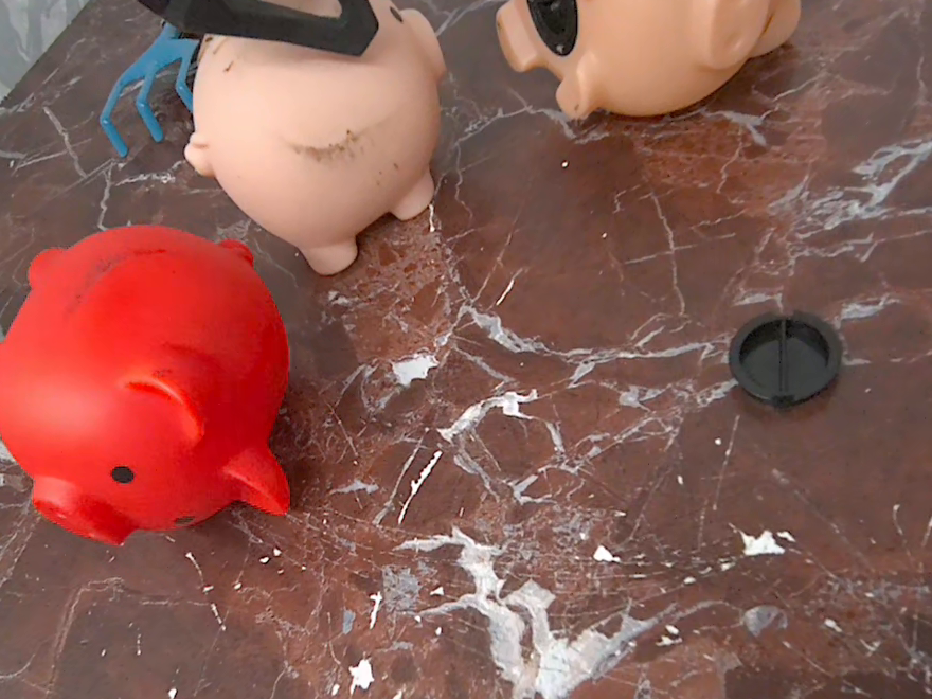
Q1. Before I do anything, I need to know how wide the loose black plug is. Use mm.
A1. about 37 millimetres

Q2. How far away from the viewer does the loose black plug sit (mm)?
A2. about 251 millimetres

